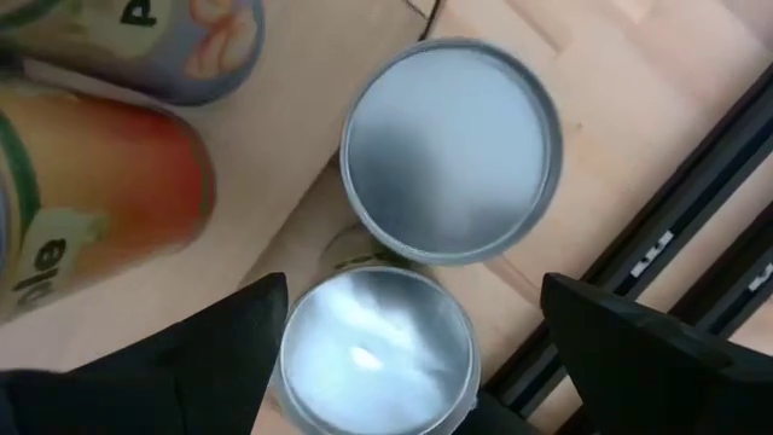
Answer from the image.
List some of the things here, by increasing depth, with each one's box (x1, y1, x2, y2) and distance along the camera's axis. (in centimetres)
orange labeled can: [0, 79, 214, 321], 9.5 cm
silver metal can: [0, 0, 263, 105], 11.8 cm
silver metal can: [341, 39, 562, 265], 11.9 cm
silver metal can: [273, 227, 481, 435], 12.5 cm
black metal rail: [486, 65, 773, 417], 20.0 cm
black metal rail: [558, 203, 773, 435], 20.6 cm

